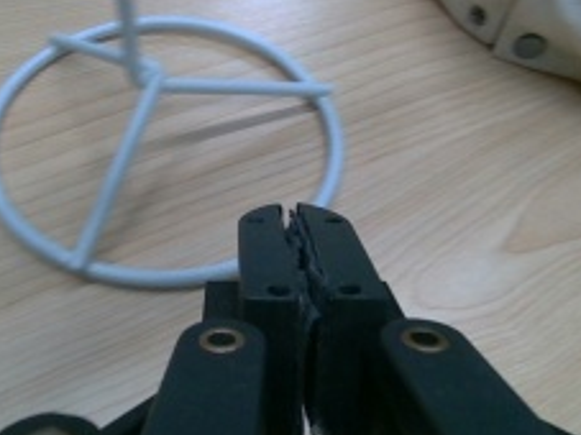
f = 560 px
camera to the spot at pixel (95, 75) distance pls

0.227 m.

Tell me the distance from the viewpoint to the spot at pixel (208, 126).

0.219 m.

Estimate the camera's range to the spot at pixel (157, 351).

0.162 m.

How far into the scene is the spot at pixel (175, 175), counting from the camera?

0.202 m.

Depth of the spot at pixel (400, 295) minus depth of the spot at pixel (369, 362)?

0.109 m.

